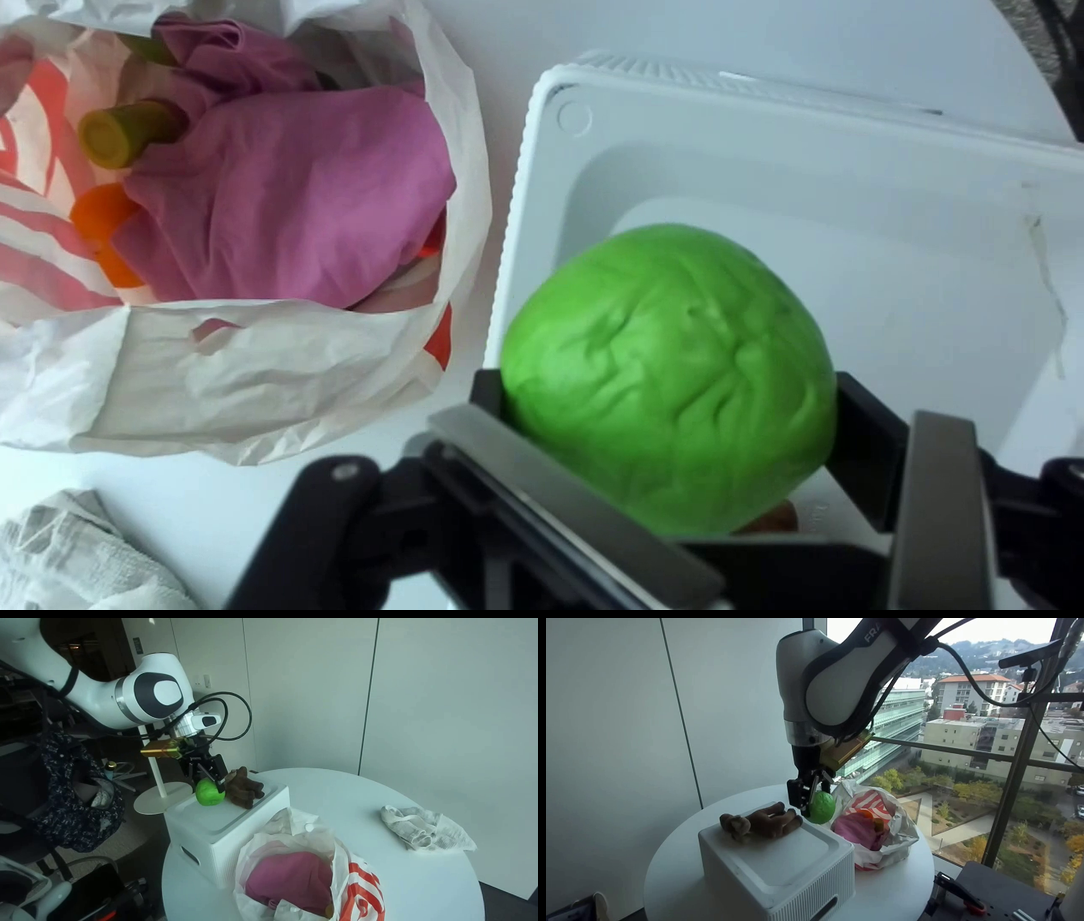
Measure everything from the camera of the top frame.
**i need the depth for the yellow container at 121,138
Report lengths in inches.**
~16.4 in

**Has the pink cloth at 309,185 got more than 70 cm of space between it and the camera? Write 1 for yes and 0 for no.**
0

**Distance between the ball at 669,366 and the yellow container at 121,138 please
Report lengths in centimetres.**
~44.1 cm

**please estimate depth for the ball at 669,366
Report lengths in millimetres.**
~121 mm

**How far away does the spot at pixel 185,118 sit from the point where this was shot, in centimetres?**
~45.1 cm

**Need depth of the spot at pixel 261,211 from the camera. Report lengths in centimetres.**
~40.5 cm

